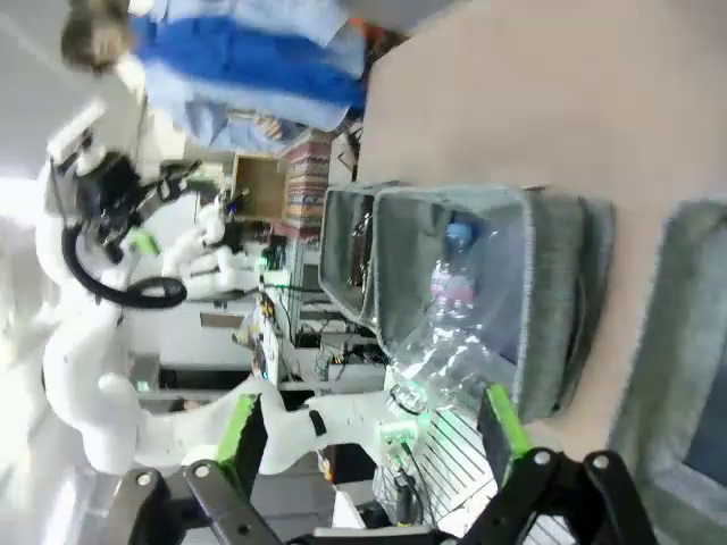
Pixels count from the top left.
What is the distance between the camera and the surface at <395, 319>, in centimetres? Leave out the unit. 57.7
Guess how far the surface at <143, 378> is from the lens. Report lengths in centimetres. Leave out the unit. 505.2
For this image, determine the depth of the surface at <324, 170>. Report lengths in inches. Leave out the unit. 84.9
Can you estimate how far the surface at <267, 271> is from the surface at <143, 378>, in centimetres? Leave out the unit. 389.7
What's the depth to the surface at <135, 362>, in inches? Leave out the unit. 209.3
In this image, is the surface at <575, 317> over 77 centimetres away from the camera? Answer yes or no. No
